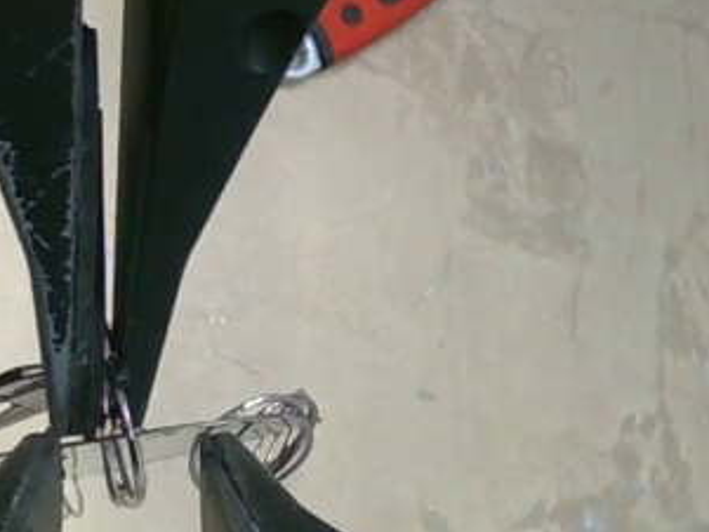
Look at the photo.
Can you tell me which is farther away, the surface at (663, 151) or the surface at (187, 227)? the surface at (663, 151)
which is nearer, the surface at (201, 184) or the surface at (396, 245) the surface at (201, 184)
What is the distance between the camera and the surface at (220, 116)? 125 mm
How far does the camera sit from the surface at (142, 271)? 140 mm
